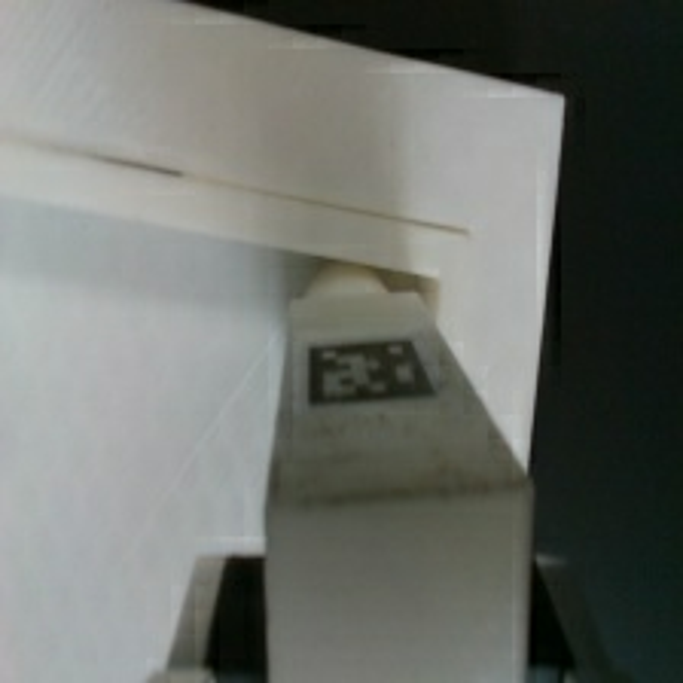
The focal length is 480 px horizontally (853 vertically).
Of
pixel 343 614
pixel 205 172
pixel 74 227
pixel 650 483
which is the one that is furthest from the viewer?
pixel 650 483

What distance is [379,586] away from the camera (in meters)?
0.061

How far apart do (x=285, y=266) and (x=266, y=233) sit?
2.6 centimetres

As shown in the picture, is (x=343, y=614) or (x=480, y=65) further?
(x=480, y=65)

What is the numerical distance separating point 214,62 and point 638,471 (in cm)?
14.6

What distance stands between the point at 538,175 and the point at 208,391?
0.312 ft

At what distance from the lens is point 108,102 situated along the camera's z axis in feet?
0.347

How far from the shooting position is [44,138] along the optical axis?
10.6cm

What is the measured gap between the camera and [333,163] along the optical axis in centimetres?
11.1

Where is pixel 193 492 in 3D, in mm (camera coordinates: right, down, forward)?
(-46, 26, 145)

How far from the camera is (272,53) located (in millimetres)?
107

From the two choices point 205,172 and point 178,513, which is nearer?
point 205,172

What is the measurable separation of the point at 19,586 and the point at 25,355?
0.134 feet

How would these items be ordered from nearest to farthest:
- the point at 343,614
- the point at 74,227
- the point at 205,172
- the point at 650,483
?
the point at 343,614
the point at 205,172
the point at 74,227
the point at 650,483

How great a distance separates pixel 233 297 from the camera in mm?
138

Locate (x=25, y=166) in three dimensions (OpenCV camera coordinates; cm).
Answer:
(-7.1, -2.1, 10.6)

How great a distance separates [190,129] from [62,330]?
5.9 centimetres

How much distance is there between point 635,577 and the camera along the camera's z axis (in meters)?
0.161

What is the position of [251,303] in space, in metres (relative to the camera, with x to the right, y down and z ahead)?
(-0.027, -0.005, 0.139)

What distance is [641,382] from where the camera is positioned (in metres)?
0.153

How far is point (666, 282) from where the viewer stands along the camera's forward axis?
0.490 feet

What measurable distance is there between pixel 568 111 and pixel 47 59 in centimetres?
13.4

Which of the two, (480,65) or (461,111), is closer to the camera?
(461,111)
